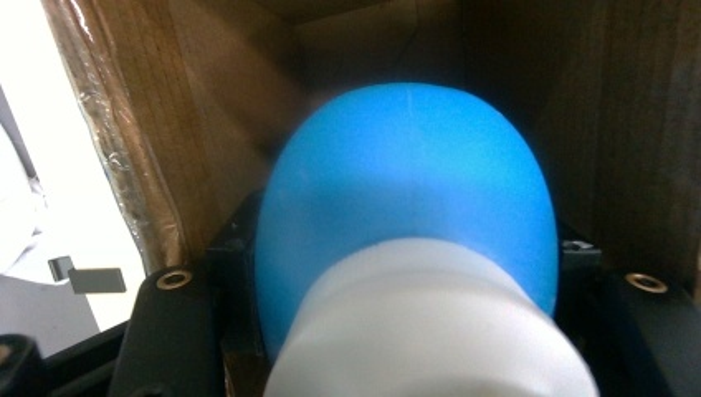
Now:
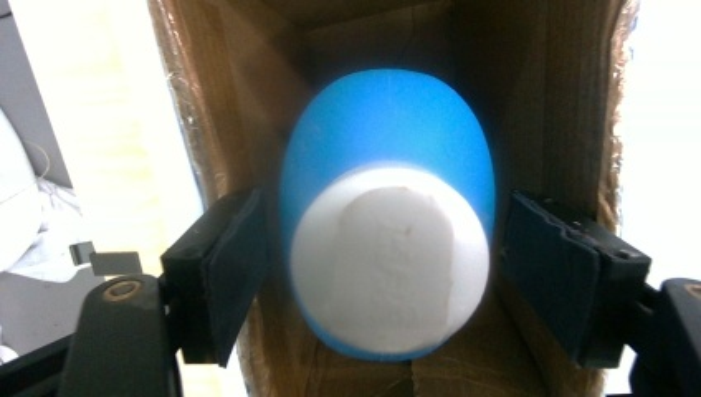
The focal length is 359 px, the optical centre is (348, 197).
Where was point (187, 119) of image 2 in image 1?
[112, 158]
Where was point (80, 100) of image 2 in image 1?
[50, 104]
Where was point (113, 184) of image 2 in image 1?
[90, 196]
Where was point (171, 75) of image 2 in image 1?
[83, 96]
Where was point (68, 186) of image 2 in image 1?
hidden
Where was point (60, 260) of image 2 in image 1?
hidden
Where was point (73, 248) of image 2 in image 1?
[52, 263]
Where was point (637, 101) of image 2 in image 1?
hidden
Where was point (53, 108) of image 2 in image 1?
[21, 114]
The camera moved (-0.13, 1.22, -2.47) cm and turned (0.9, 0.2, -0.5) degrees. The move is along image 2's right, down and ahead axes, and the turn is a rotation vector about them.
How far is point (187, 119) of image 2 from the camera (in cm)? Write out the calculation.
Match in image 1: (112, 158)
Lens distortion: small
Corrected for the turn = (112, 158) rotated by (-0.9, -0.2, 0.5) degrees = (111, 162)
Disparity in x = 111 - 187 = -76 px
Pixels from centre = 111 - 348 = -237 px
Depth = (focal length * move right - pixels from centre * move ahead) / disparity = (359 * (-0.13) - (-237) * (-2.47)) / (-76) = (-46.67 - 585.39) / (-76) = -632.06 / (-76) = 8.3 cm
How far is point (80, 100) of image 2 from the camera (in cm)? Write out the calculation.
Match in image 1: (50, 104)
Lens distortion: small
Corrected for the turn = (50, 104) rotated by (-0.9, -0.2, 0.5) degrees = (50, 107)
Disparity in x = 50 - 80 = -30 px
Pixels from centre = 50 - 348 = -298 px
Depth = (focal length * move right - pixels from centre * move ahead) / disparity = (359 * (-0.13) - (-298) * (-2.47)) / (-30) = (-46.67 - 736.06) / (-30) = -782.73 / (-30) = 26.1 cm
